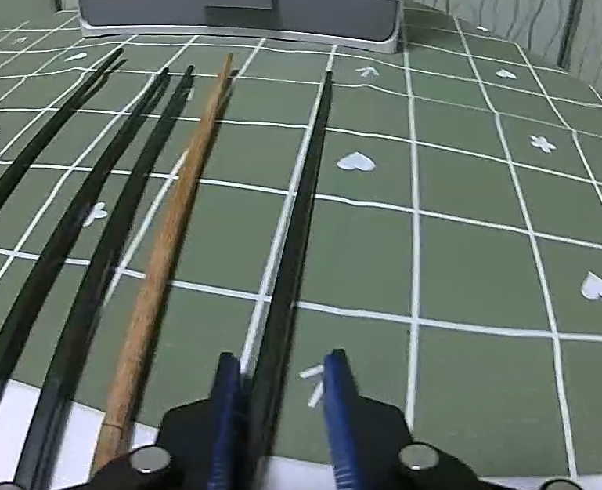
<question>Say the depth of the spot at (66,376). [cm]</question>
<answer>12.2 cm.</answer>
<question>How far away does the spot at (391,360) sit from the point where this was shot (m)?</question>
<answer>0.135 m.</answer>
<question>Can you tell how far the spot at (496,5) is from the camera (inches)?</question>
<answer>21.0 in.</answer>
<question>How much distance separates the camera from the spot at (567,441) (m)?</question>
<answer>0.113 m.</answer>
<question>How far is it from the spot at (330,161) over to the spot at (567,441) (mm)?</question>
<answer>141 mm.</answer>
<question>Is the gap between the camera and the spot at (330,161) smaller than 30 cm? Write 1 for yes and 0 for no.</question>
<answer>1</answer>
